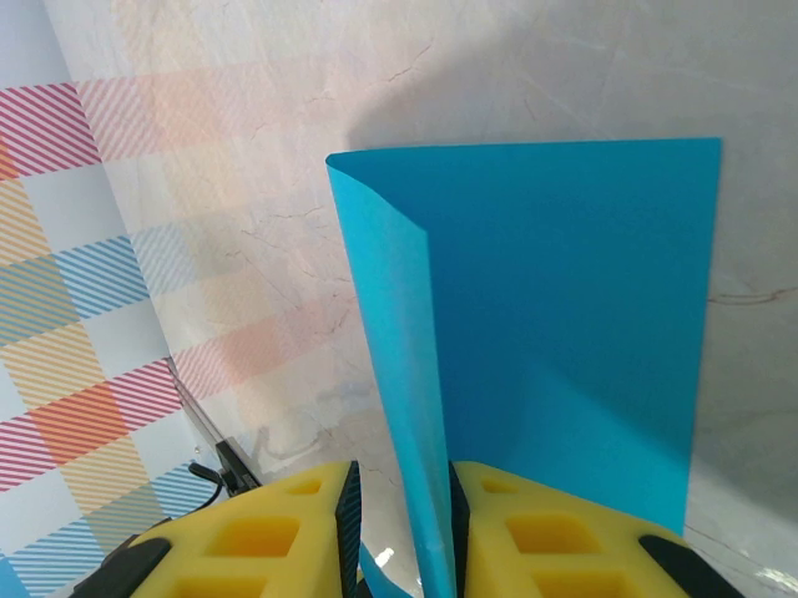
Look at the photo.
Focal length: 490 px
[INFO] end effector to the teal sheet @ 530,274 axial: 2 centimeters
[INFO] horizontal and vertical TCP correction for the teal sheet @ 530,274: Right by 3 centimeters / up by 3 centimeters
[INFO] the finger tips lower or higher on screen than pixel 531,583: Higher
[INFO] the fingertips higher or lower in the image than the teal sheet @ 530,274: Lower
